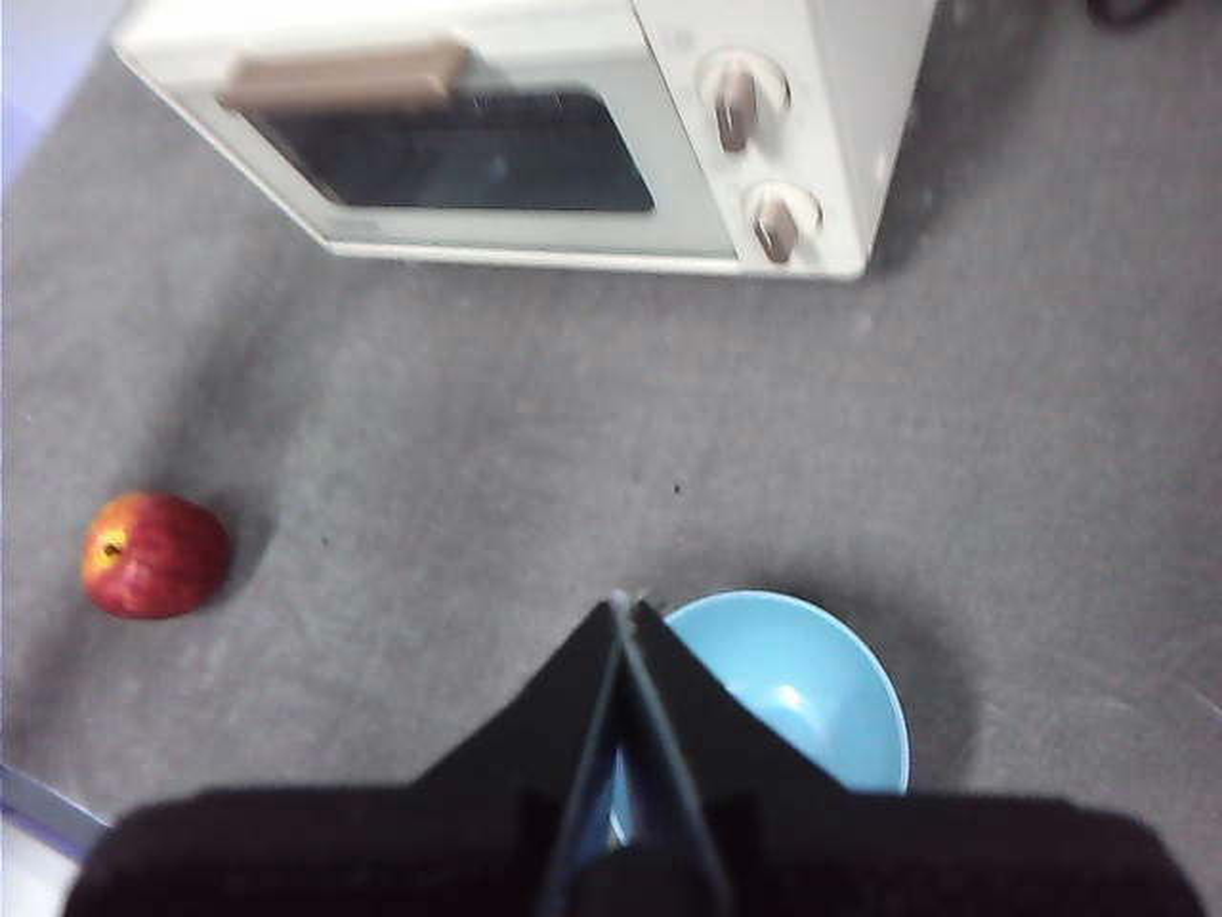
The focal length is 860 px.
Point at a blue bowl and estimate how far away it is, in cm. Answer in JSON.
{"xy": [802, 698], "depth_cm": 38.0}
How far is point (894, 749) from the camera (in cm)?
32.6
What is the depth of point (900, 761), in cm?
32.0
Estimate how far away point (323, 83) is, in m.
0.379
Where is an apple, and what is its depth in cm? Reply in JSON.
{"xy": [155, 554], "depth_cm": 48.4}
